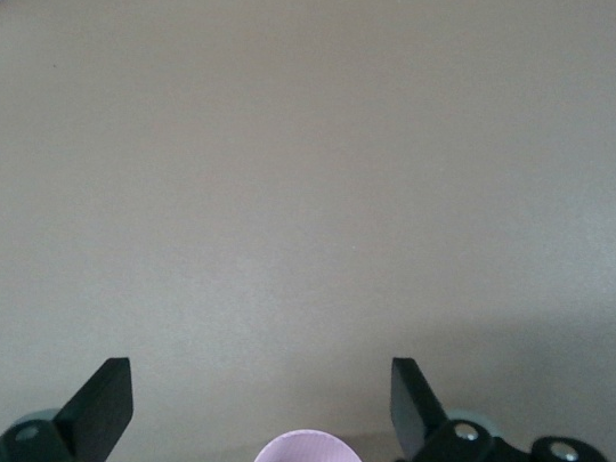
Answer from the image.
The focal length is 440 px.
1. The surface at <501, 88> is how far from the camera, in centimetres?
roughly 32.6 centimetres
2. Find the depth of the surface at <163, 167>. Report lengths in centimetres.
roughly 34.9 centimetres
3. How far is the surface at <57, 164> to the surface at <501, 88>, in centimetres?
roughly 35.9 centimetres
4. Tell me the distance from the viewpoint to the surface at <475, 57>. Report lengths in centimetres.
roughly 33.3 centimetres
